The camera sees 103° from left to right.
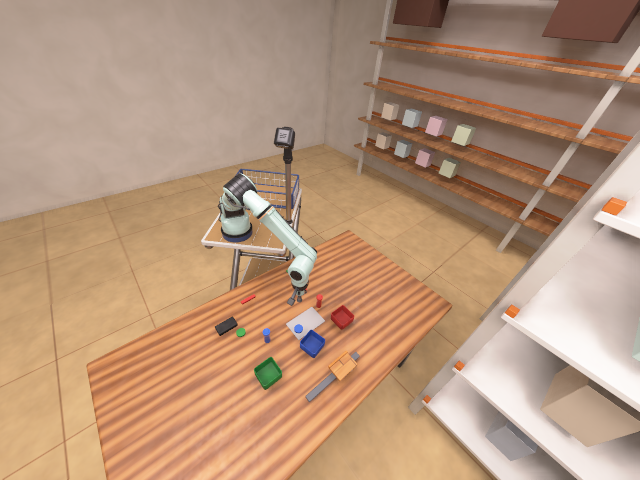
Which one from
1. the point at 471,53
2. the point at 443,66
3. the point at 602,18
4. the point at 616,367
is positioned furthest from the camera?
the point at 443,66

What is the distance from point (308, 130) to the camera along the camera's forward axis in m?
4.891

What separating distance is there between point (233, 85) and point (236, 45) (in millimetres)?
468

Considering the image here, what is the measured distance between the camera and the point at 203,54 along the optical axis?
10.540 ft

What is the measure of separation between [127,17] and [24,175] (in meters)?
2.001

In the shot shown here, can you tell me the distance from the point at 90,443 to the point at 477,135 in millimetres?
4406

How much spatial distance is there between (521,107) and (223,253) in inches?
138.94

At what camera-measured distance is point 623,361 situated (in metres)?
0.824

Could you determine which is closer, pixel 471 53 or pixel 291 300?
pixel 291 300

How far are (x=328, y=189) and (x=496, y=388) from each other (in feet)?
10.337

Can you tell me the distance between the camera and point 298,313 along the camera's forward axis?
4.428ft

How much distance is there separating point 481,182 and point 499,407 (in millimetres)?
2954

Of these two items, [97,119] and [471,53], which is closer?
[471,53]

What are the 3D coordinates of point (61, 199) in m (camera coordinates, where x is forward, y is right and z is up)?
(3.074, -3.096, 0.485)

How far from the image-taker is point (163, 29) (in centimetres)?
285.8

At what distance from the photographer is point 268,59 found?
374.1 centimetres

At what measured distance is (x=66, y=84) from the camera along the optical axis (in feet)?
8.574

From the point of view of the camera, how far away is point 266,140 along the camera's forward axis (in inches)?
174.26

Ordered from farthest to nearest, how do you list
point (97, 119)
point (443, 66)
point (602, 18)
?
point (443, 66) > point (97, 119) > point (602, 18)

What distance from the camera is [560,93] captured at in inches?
97.64

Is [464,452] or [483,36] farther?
[483,36]

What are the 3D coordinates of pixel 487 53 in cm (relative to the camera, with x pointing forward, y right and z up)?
(278.1, 181.5, 202.0)

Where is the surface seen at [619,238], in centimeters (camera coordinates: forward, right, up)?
(135.0, 157.5, 0.8)
